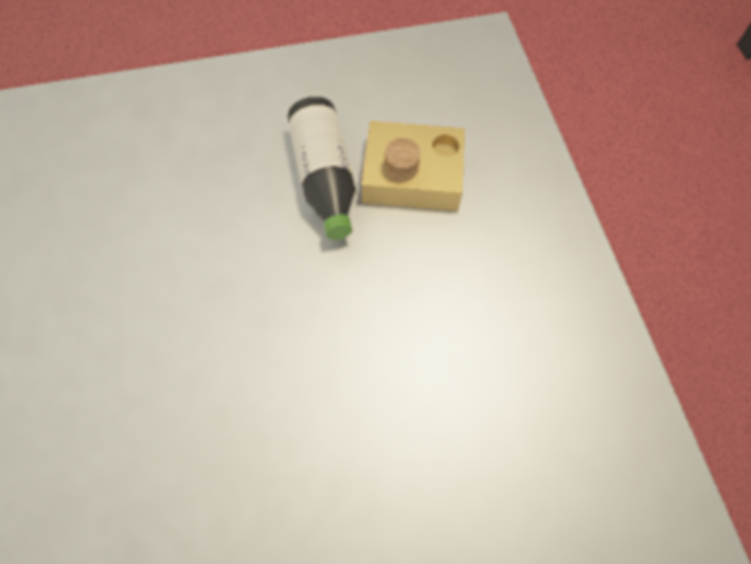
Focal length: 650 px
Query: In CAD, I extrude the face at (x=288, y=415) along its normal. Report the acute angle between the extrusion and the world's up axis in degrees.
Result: 0 degrees
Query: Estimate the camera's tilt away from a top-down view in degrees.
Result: 25 degrees
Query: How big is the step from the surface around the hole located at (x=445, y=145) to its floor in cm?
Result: 1.8 cm
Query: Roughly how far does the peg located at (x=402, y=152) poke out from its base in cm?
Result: 2.8 cm
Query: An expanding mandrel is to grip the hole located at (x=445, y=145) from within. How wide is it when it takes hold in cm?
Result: 3.2 cm
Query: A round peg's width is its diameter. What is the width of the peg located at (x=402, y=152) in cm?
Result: 3.9 cm
